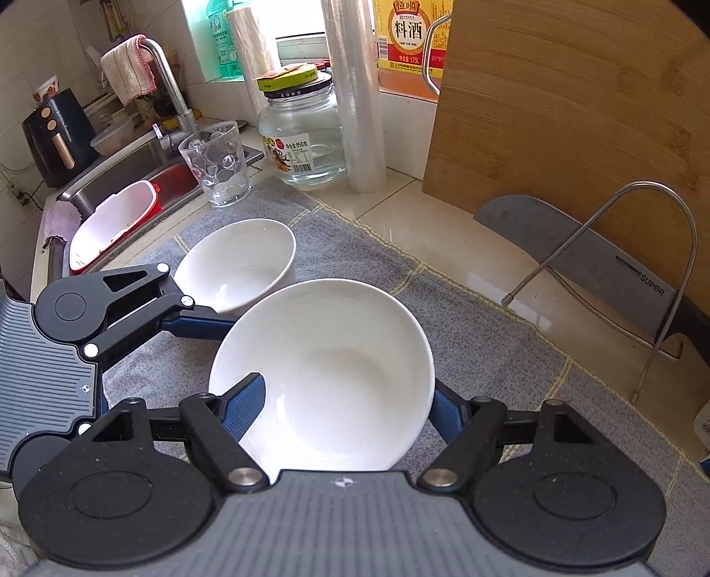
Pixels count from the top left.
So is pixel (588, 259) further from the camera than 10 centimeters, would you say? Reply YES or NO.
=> YES.
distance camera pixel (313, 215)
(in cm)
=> From the lens, pixel (313, 215) is about 35.3 centimeters away.
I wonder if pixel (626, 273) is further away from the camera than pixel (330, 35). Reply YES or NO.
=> NO.
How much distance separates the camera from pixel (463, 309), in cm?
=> Pixel (463, 309) sits 25.7 centimeters from the camera.
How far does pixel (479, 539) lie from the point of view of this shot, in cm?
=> From the lens, pixel (479, 539) is about 3.8 centimeters away.
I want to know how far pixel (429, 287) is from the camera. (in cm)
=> Looking through the camera, pixel (429, 287) is about 27.5 centimeters away.
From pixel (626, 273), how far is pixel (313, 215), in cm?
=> From pixel (626, 273) to pixel (313, 215) it is 30.5 centimeters.
